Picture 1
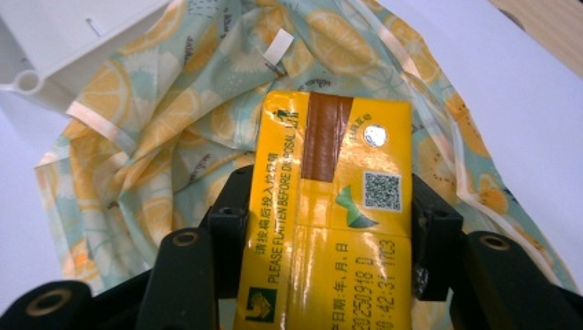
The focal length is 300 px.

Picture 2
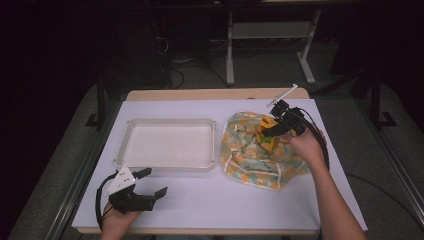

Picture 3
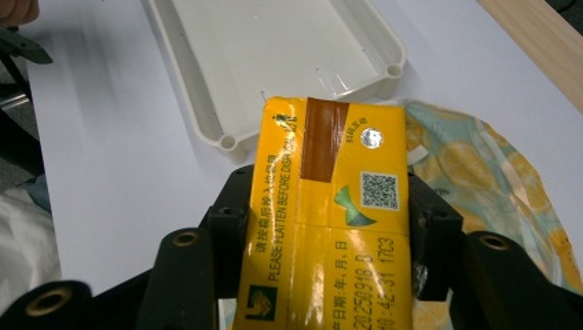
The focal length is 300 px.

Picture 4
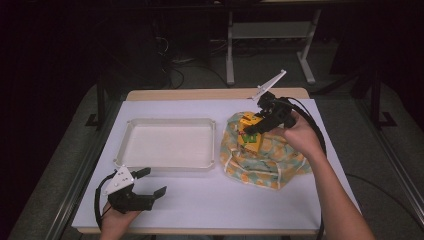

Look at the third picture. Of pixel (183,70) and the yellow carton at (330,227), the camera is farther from pixel (183,70).
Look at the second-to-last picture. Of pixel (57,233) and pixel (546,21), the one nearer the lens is pixel (57,233).
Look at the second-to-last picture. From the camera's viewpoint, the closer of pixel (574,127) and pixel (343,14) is pixel (574,127).
